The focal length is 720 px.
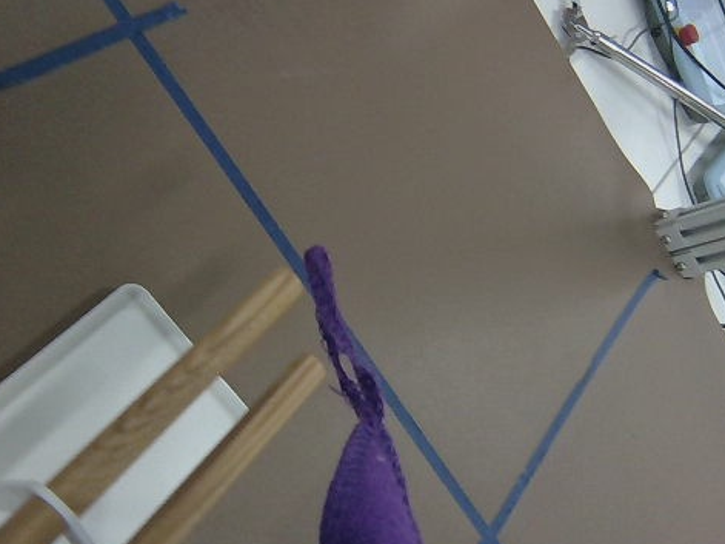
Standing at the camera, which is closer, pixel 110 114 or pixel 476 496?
pixel 110 114

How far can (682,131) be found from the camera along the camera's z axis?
103.0 cm

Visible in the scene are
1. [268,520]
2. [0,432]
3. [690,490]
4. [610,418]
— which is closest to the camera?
[0,432]

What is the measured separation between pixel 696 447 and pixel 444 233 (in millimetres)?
353

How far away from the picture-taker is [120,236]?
39.8 centimetres

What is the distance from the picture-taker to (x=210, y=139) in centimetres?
44.5

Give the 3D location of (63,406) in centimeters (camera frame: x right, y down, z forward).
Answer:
(-14.9, 6.7, 35.9)

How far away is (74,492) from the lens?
23.8 centimetres

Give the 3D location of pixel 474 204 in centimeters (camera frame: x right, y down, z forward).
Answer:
(9.0, -5.4, 57.4)

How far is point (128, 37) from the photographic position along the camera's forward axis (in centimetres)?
42.9

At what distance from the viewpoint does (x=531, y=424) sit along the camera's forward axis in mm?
554

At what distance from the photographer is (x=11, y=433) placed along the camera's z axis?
13.48 inches

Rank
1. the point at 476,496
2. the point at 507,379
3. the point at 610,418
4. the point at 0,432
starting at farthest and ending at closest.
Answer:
1. the point at 610,418
2. the point at 507,379
3. the point at 476,496
4. the point at 0,432

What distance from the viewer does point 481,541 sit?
0.50m

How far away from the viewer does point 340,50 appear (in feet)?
1.73

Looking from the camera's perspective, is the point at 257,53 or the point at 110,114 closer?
the point at 110,114

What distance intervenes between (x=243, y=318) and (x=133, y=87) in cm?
20.7

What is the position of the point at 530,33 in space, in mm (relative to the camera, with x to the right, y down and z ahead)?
(159, -226, 676)

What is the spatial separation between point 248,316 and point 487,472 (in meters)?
0.29

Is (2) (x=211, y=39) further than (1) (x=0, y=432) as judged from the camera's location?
Yes

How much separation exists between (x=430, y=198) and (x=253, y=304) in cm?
28.3

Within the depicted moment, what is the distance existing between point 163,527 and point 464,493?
285 mm

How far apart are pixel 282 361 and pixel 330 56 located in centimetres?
22.7
